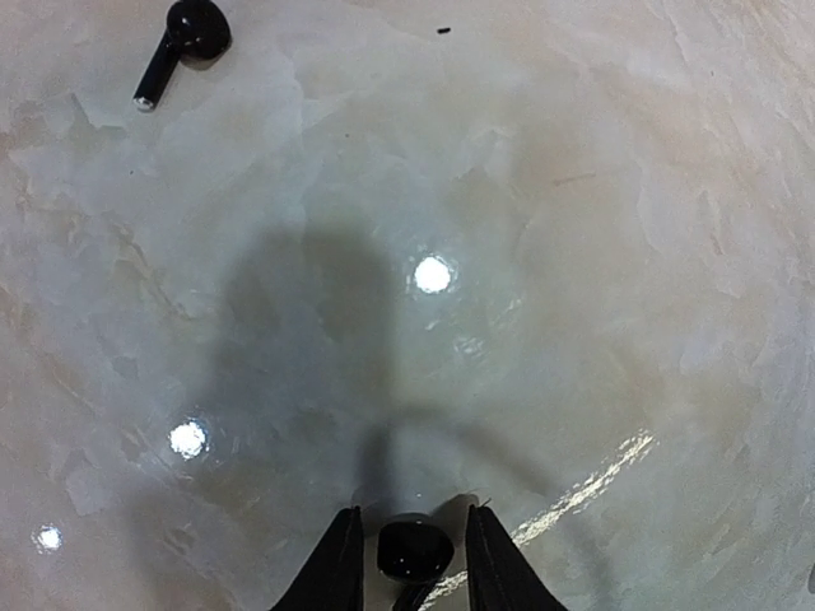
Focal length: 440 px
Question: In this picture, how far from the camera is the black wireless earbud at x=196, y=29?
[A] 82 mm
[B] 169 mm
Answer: A

